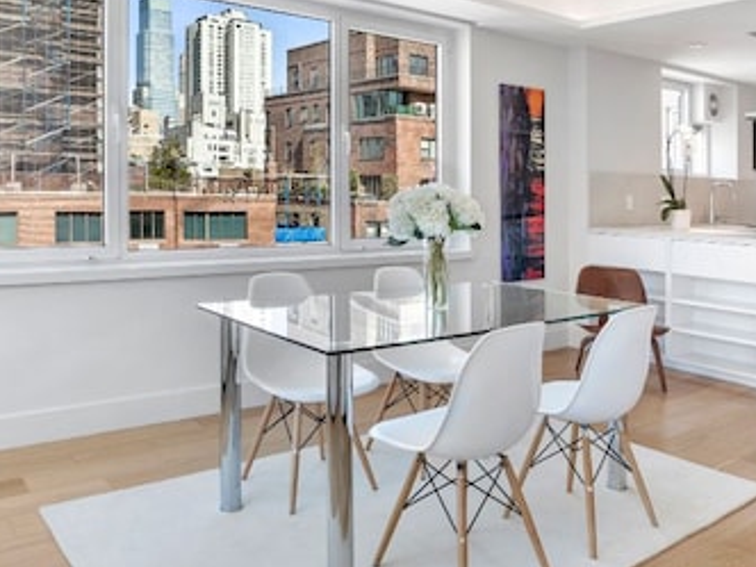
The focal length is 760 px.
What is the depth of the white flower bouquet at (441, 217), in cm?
295.3
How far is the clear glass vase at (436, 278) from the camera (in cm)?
302.7
